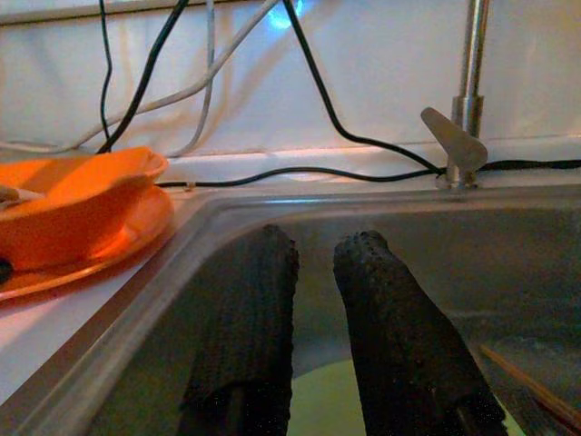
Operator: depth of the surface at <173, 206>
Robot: 37.0 cm
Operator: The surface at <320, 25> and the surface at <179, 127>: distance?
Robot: 19.1 cm
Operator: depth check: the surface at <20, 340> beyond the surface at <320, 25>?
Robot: No
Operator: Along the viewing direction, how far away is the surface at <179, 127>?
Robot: 41.9 cm
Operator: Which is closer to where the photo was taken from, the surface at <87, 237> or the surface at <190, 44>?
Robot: The surface at <87, 237>
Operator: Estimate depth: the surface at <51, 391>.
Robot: 15.1 cm
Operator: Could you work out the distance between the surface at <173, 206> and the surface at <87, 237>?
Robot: 13.9 cm
